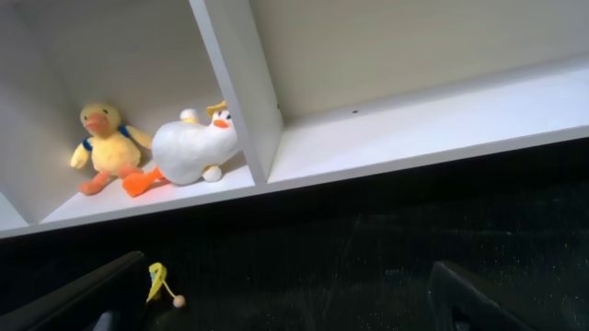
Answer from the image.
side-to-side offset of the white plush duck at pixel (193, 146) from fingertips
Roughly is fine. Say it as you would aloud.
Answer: Five inches left.
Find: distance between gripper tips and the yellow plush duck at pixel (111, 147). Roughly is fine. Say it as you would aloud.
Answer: Seventeen inches.
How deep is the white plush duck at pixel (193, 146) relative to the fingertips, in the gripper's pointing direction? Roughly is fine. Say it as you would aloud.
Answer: Nine inches.
